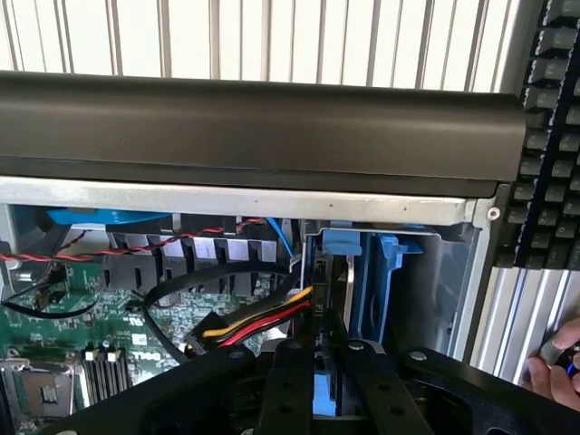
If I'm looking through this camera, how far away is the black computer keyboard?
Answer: around 27.9cm
